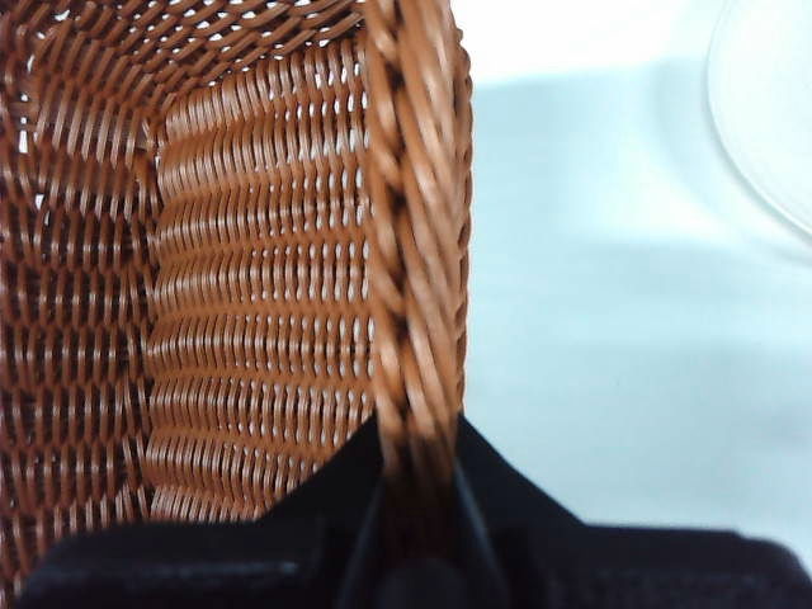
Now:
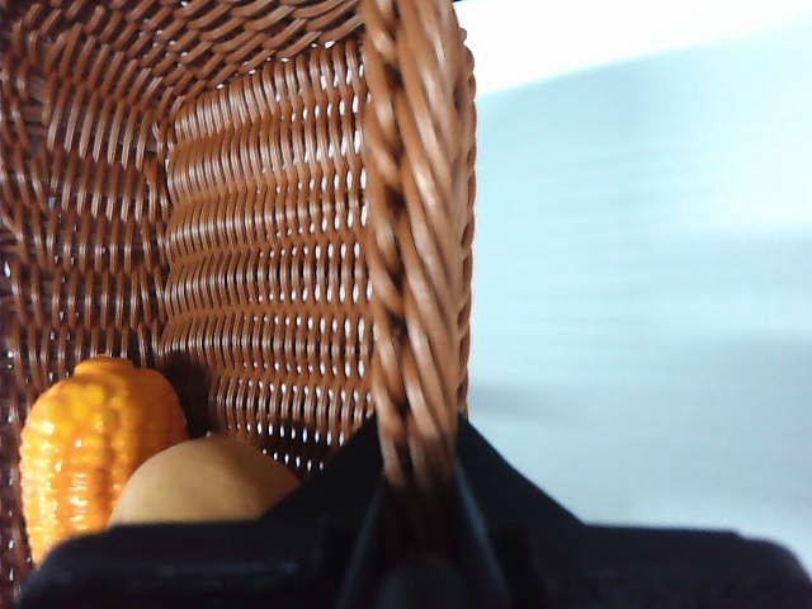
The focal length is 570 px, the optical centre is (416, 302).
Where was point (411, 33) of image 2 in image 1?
moved
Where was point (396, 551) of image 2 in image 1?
on the gripper
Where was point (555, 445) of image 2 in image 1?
hidden
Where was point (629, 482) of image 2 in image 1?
hidden
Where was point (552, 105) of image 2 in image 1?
hidden
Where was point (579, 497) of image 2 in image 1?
hidden
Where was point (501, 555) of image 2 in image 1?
on the gripper
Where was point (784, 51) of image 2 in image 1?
[615, 35]
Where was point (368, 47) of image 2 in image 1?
moved
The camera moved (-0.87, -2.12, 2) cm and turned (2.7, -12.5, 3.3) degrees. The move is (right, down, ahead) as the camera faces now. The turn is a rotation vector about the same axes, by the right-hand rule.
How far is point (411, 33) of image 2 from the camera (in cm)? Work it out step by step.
Match in image 1: it moved, so can't triangulate
Depth ≈ 9.2 cm
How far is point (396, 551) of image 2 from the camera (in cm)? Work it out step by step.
Match in image 1: it moves with the camera, so can't triangulate
Depth ≈ 9.8 cm
